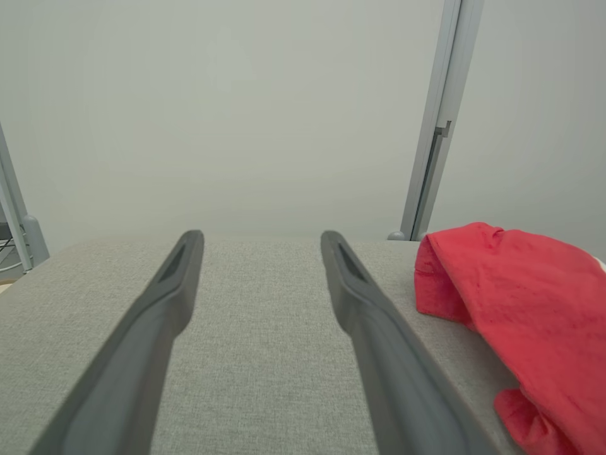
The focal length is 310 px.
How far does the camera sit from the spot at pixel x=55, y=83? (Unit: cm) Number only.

60.7

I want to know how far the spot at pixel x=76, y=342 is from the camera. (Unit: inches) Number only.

10.0

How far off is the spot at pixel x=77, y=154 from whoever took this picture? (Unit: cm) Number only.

67.8

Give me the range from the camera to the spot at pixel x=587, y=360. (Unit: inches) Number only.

7.9

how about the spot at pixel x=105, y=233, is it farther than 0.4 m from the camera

Yes

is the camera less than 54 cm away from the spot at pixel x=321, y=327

Yes

